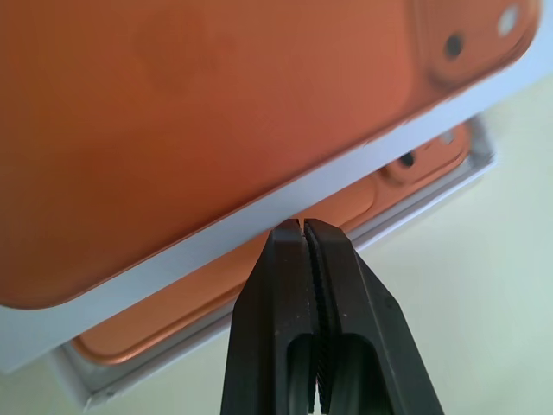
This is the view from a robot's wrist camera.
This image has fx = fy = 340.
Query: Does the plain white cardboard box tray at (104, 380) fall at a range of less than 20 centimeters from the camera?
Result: yes
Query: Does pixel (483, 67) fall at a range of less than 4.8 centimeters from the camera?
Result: no
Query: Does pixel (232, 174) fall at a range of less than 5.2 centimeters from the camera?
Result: no
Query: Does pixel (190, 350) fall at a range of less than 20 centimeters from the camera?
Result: yes
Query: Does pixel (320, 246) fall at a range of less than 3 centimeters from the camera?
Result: no
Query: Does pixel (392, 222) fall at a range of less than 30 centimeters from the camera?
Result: yes
